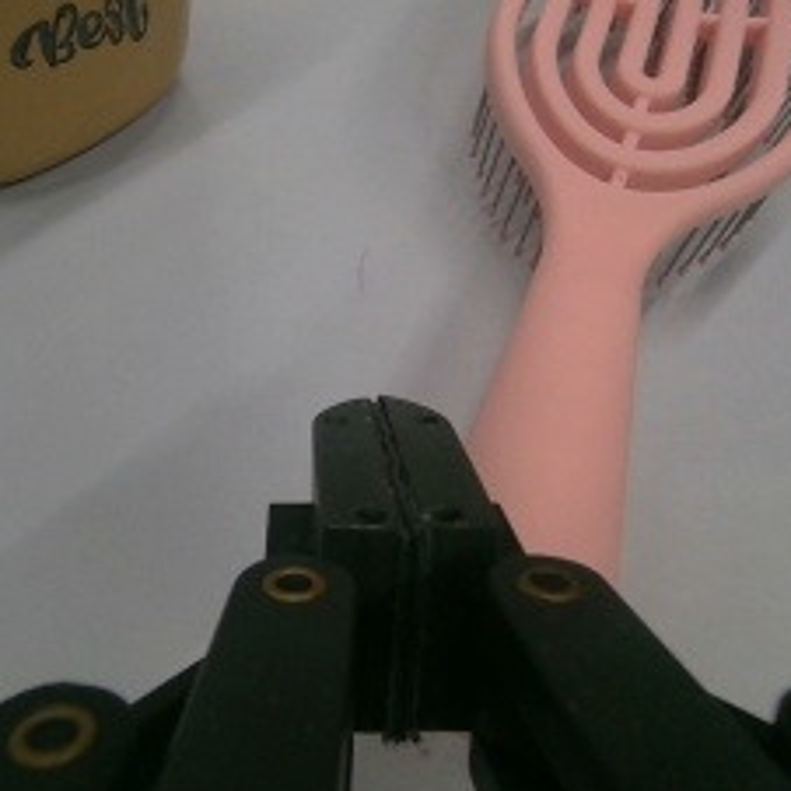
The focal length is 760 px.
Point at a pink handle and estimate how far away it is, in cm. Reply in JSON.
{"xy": [547, 439], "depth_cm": 11.5}
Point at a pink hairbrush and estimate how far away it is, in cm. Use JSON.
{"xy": [663, 103], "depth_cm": 16.0}
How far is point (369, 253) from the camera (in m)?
0.171
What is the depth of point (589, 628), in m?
0.064
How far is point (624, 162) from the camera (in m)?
0.152
